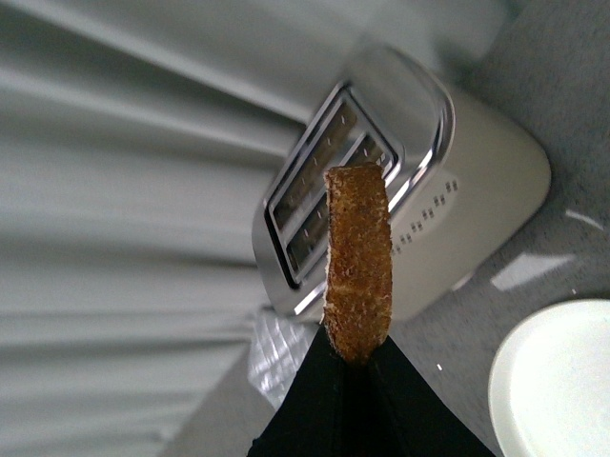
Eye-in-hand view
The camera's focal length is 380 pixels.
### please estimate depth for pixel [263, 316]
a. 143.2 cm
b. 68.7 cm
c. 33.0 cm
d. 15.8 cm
b. 68.7 cm

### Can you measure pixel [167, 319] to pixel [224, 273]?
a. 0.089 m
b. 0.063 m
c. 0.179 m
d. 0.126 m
d. 0.126 m

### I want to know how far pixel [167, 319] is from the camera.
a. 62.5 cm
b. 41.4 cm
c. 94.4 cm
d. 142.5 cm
a. 62.5 cm

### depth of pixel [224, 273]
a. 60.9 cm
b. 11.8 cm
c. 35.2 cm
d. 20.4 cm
a. 60.9 cm

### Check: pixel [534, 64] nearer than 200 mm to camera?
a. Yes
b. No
b. No

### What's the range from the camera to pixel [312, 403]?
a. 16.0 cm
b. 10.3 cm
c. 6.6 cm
c. 6.6 cm

